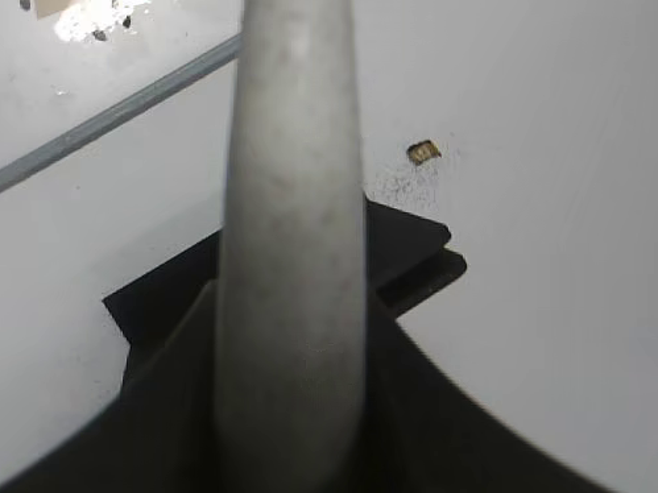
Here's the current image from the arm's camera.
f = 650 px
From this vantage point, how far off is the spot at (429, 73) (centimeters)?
About 38.1 centimeters.

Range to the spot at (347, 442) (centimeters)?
About 9.1 centimeters.

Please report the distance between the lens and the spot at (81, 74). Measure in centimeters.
About 33.0 centimeters.

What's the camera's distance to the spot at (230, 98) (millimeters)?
About 359 millimeters.

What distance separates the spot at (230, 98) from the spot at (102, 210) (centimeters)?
About 9.5 centimeters.

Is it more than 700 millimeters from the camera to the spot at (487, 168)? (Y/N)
N.

